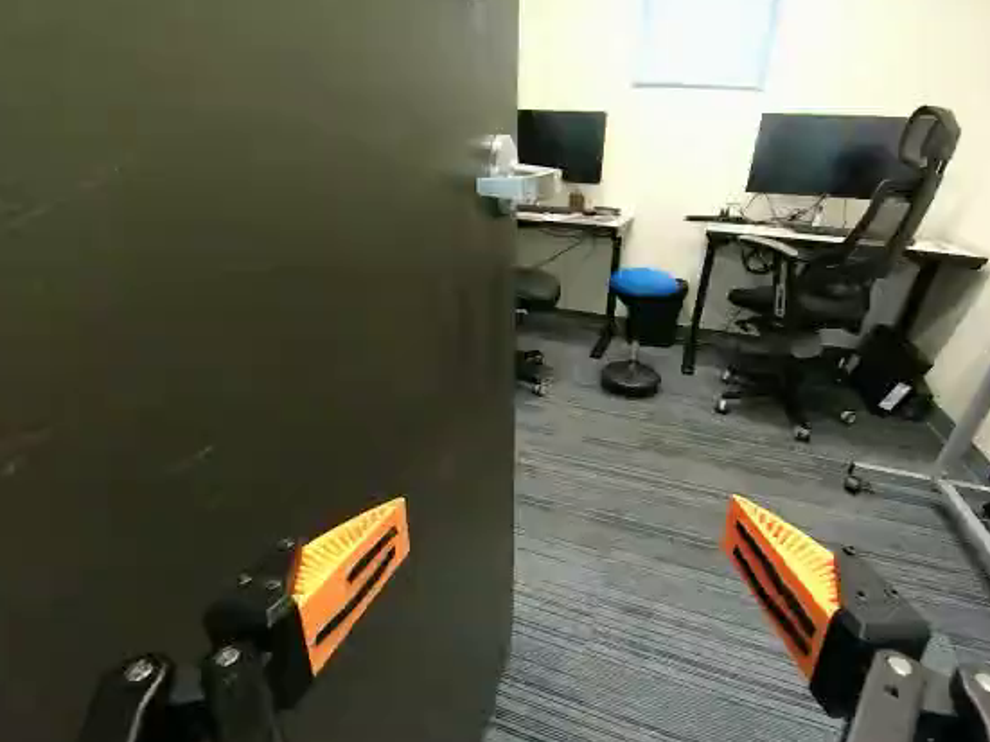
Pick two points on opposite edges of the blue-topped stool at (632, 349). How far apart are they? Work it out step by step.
Physical size ≈ 60.9 cm
Endpoints: (622, 393), (653, 268)
Size in pixels = sqrt((653 - 622)^2 + (393 - 268)^2) = 129 px
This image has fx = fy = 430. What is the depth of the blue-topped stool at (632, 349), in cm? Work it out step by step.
Distance = focal length * physical size / size in pixels = 430 * 60.9 / 129 = 203.0 cm
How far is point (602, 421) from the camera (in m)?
1.967
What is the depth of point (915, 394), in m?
2.091
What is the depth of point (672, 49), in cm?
221.6
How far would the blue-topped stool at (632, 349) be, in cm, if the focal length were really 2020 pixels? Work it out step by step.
Distance = focal length * physical size / size in pixels = 2020 * 60.9 / 129 = 953.6 cm
